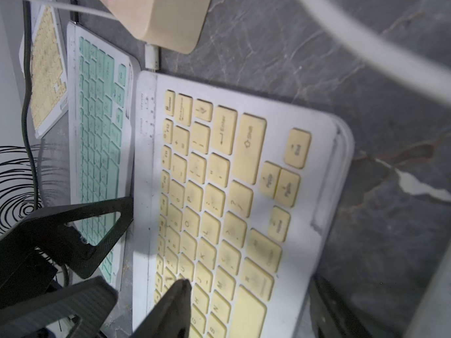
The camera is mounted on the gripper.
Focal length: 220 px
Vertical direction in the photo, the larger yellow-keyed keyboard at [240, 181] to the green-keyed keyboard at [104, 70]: up.
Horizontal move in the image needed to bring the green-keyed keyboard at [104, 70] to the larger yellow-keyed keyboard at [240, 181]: right.
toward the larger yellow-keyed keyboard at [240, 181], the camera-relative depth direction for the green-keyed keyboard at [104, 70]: closer
